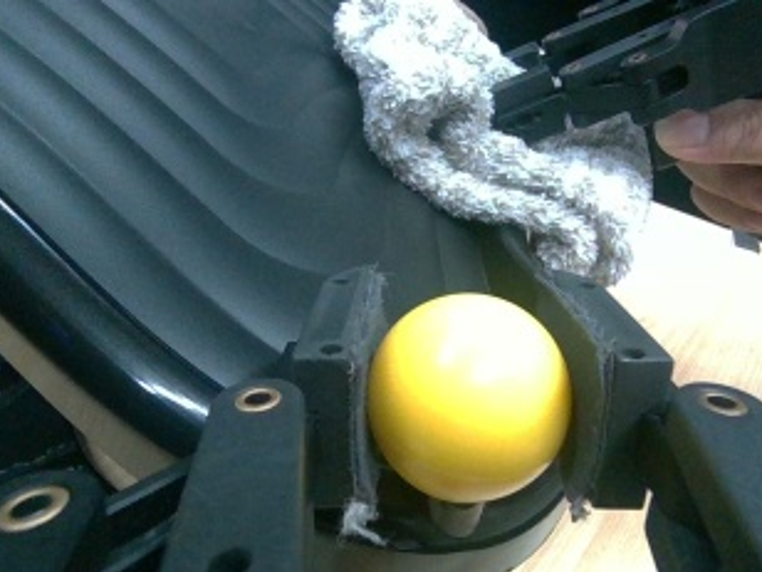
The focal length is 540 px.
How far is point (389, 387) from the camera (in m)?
0.084
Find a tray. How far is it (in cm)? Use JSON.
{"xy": [169, 159], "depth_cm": 14.9}
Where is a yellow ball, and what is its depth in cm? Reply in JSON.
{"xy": [468, 397], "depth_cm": 7.9}
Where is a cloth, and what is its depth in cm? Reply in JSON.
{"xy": [503, 149], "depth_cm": 18.1}
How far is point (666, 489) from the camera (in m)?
0.071
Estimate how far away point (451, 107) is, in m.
0.179
